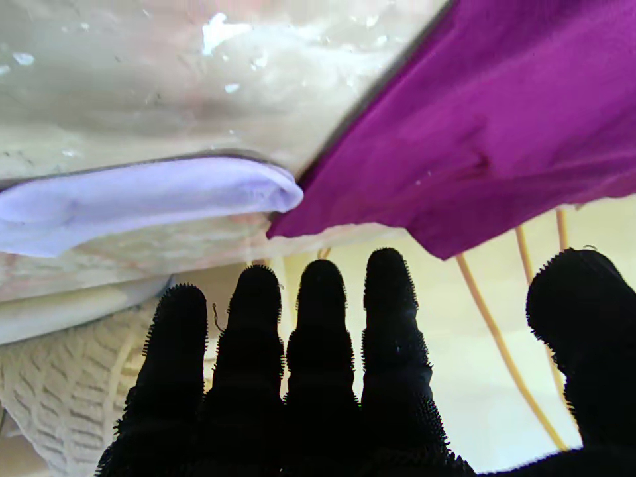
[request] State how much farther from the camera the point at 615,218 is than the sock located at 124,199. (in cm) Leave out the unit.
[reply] 29.2
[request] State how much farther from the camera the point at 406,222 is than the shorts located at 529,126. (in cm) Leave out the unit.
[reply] 14.1
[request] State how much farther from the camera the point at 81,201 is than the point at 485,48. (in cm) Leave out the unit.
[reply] 6.9
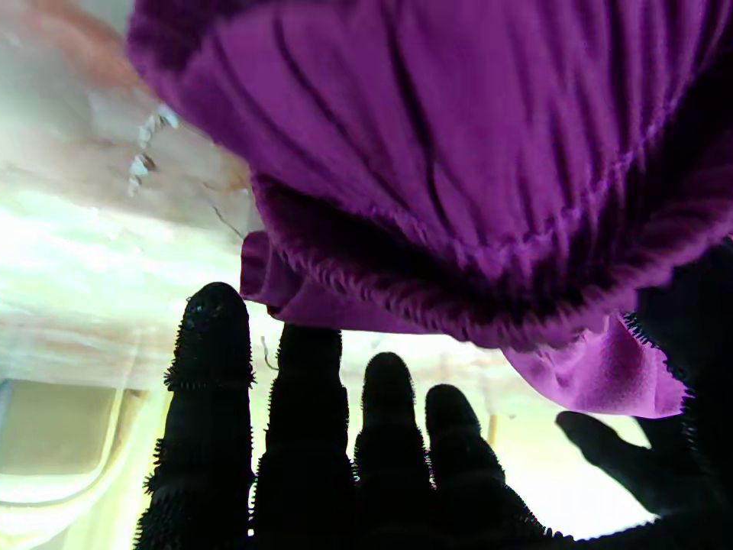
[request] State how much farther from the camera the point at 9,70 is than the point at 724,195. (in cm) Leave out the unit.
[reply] 2.3
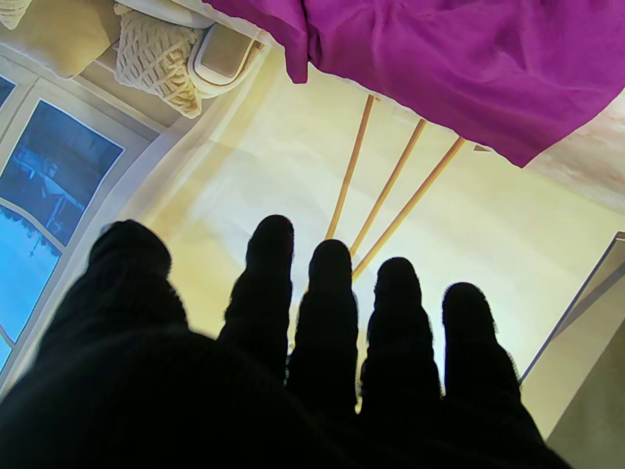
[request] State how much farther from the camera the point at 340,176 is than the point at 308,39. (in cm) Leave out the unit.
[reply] 25.6
